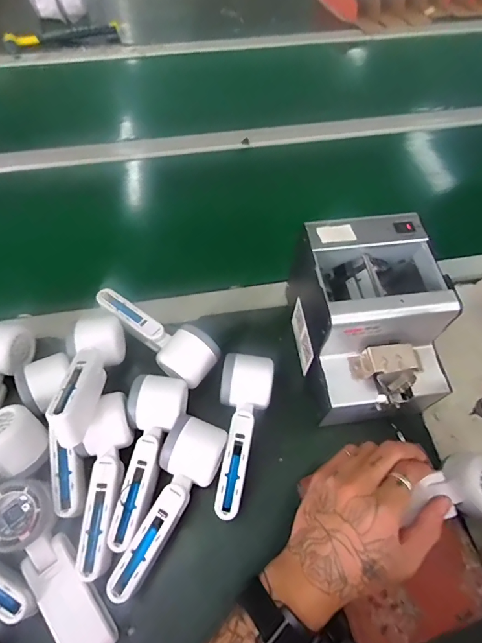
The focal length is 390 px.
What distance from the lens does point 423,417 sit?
453 millimetres

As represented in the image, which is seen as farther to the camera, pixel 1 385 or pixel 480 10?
pixel 480 10

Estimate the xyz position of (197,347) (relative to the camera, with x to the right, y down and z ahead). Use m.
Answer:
(-0.048, 0.029, 0.435)

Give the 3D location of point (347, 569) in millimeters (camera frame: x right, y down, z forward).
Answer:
(82, 191, 301)

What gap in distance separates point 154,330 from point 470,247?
3.226 ft

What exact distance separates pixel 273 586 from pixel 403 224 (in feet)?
1.16

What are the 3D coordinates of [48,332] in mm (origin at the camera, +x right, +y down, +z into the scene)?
(-238, 13, 482)

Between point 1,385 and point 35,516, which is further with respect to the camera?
point 1,385

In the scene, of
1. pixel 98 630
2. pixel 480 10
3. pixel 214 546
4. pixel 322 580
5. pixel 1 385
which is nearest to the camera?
pixel 322 580

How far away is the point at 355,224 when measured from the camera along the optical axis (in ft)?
1.31

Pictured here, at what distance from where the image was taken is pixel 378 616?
328mm

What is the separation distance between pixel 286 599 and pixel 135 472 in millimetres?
173

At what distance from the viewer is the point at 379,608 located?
1.086 feet

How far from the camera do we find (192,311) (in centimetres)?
52.1

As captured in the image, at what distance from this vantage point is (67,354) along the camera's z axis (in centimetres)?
43.4

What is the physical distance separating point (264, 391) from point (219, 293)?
16.5cm

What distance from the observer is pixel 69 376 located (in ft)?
1.24

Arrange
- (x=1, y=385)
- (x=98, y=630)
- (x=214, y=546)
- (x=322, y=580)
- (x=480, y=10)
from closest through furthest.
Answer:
1. (x=322, y=580)
2. (x=98, y=630)
3. (x=214, y=546)
4. (x=1, y=385)
5. (x=480, y=10)

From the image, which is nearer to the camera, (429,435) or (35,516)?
(35,516)

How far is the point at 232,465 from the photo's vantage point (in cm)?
38.8

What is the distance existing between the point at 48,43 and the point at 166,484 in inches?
37.58

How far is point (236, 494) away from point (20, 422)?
0.22m

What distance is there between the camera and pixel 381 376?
374mm
